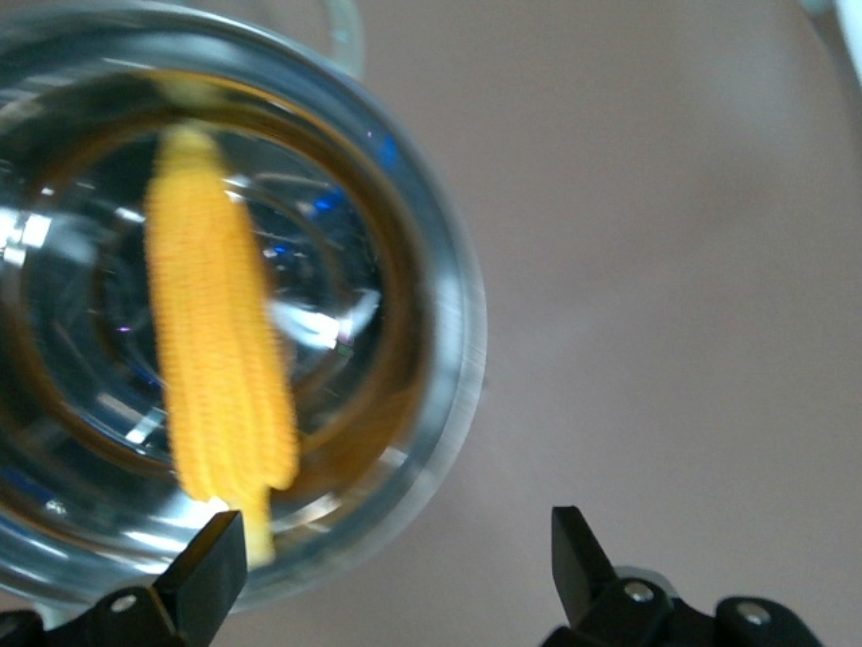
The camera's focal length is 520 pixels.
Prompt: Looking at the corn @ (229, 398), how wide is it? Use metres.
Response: 0.056 metres

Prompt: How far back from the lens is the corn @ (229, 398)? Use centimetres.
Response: 24.7 centimetres

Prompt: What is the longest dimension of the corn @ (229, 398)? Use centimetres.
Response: 22.0 centimetres

